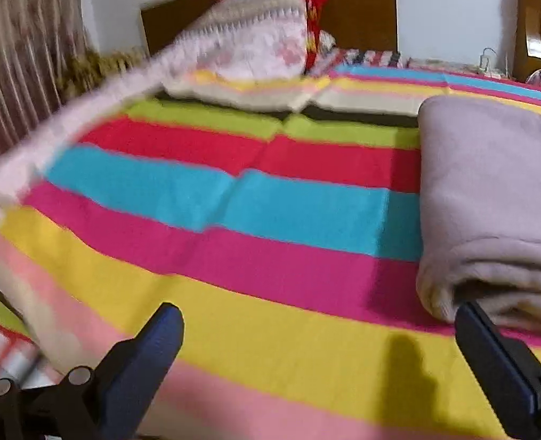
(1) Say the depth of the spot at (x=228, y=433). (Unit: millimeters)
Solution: around 118 millimeters
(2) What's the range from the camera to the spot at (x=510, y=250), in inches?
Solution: around 4.2 inches
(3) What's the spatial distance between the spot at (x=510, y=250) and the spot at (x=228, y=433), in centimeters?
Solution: around 14.0 centimeters
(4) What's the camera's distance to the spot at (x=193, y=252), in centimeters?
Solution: around 21.0 centimeters
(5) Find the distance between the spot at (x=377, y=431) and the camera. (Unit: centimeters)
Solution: around 10.5 centimeters
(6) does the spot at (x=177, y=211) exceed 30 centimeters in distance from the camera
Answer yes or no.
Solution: no
